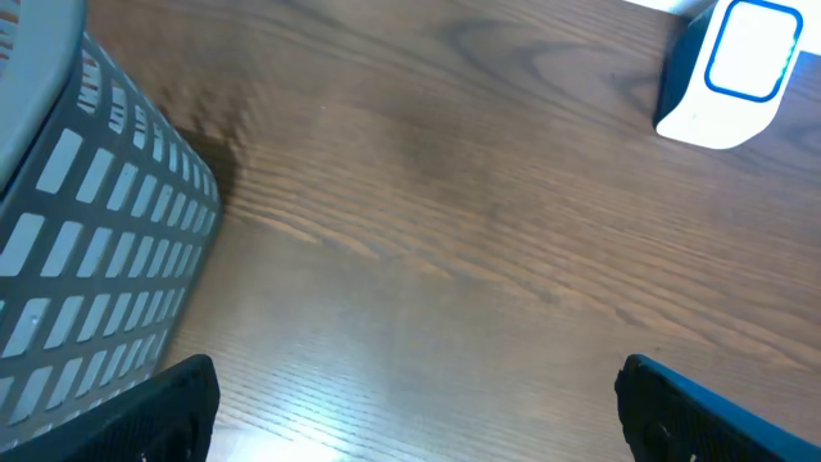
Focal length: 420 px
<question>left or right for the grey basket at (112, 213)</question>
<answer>left</answer>
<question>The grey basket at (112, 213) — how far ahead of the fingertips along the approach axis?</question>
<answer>0.124 m</answer>
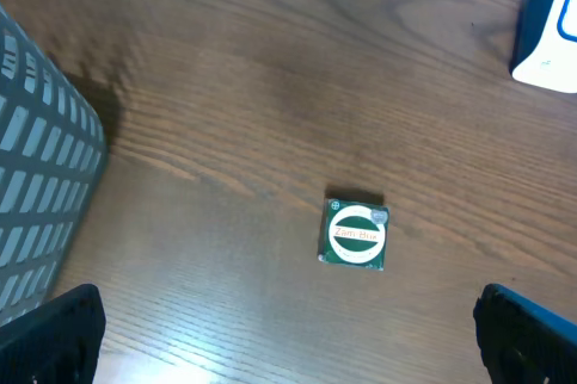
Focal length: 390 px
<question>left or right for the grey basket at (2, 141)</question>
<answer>left</answer>
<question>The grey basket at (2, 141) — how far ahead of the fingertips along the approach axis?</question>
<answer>0.121 m</answer>
